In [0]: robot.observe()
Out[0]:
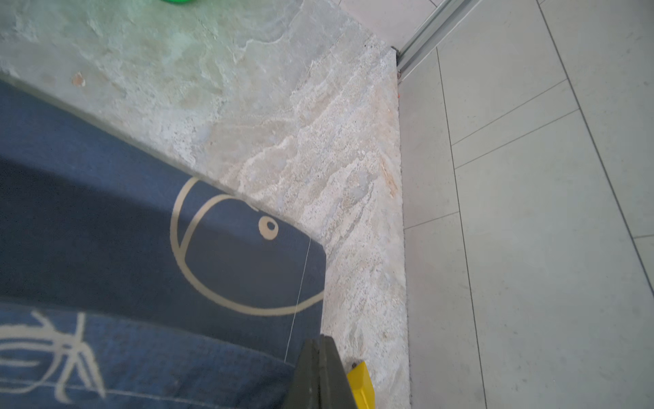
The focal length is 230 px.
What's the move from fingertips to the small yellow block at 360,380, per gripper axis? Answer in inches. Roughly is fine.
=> Looks like 1 inch right, 5 inches down and 2 inches forward.
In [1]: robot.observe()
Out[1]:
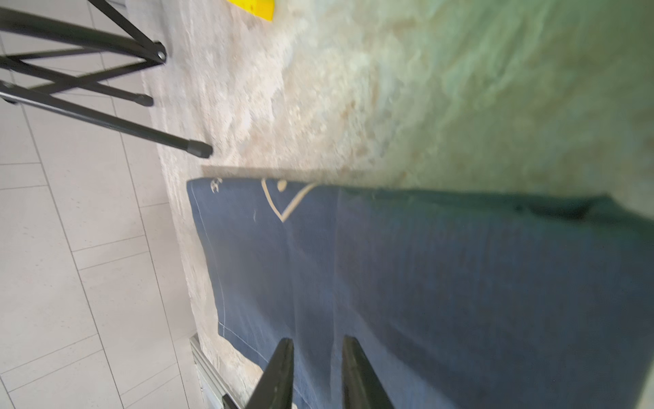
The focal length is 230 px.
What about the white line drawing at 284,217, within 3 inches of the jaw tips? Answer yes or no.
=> No
